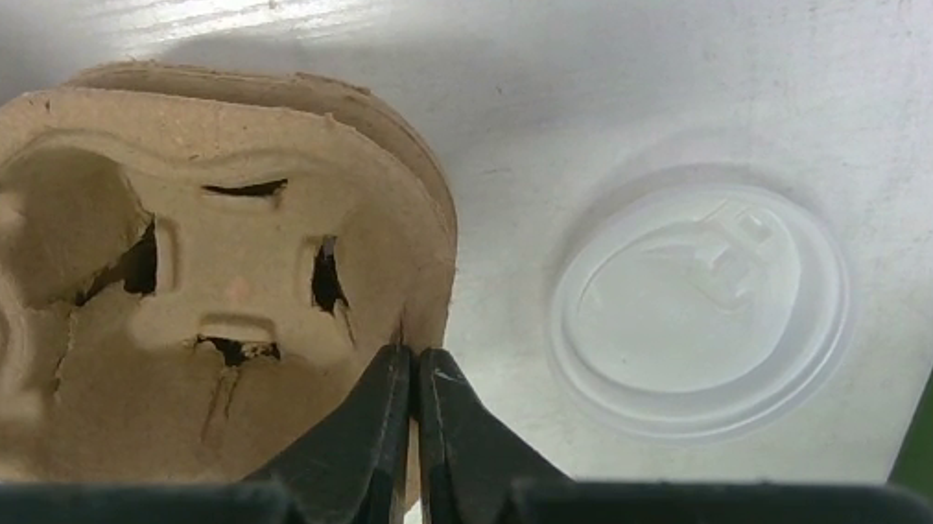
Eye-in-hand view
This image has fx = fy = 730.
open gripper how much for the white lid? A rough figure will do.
Approximately 98 mm
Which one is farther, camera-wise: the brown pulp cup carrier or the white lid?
The white lid
